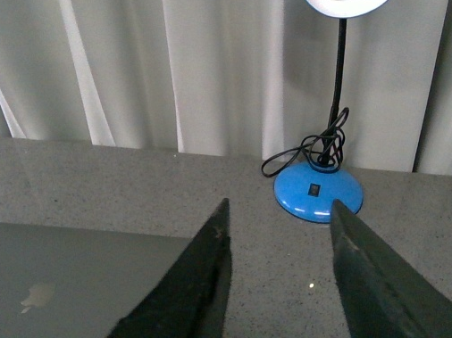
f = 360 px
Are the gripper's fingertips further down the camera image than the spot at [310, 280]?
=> no
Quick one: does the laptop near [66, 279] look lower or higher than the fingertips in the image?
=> lower
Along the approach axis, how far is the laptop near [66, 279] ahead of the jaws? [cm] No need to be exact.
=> 20 centimetres
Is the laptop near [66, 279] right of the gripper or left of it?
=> left
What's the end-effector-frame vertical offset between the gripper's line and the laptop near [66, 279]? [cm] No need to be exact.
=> 30 centimetres down
